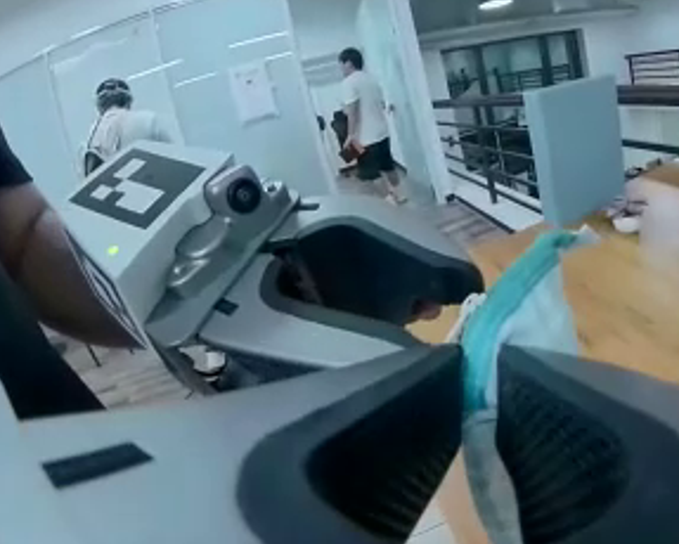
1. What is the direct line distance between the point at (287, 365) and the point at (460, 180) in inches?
141.3 inches
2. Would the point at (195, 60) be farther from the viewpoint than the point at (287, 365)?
yes
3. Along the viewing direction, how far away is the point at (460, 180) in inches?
133.6 inches
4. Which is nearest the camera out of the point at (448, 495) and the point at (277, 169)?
the point at (448, 495)
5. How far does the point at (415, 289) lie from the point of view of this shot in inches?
7.0 inches
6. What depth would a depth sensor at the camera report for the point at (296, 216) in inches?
7.8 inches
